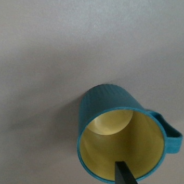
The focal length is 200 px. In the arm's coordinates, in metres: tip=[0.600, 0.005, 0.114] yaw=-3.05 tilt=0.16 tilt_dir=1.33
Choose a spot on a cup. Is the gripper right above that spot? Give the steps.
Cup: pixel (120, 135)
Spot straight below the gripper: (65, 112)
Gap right in the image ≈ 0.077 m
Gap up in the image ≈ -0.030 m
Image right, in the arm's axes = (cos(yaw), sin(yaw)) = (cos(-3.05), sin(-3.05)) = (-0.996, -0.091)
Image up, in the arm's axes = (-sin(yaw), cos(yaw)) = (0.091, -0.996)
Move = gap right · image right + gap up · image up = 0.077 · (-0.996, -0.091) + (-0.030) · (0.091, -0.996) = (-0.079, 0.023) m
Goal = tip + move = (0.600, 0.005) + (-0.079, 0.023) = (0.521, 0.028) m
Distance to move = √((-0.079)² + 0.023²) = 0.082 m
Lined up (within 0.02 m)? 0.082 ≥ 0.02, so no
